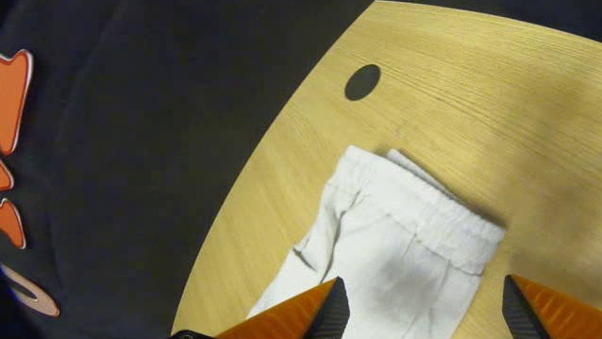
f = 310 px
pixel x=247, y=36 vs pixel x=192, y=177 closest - Pixel x=247, y=36.
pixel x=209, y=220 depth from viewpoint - 21.9 inches.
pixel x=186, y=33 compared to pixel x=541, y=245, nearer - Pixel x=541, y=245.
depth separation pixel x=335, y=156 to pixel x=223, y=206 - 8.1 inches.
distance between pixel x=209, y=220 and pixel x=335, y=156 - 13.1 inches.
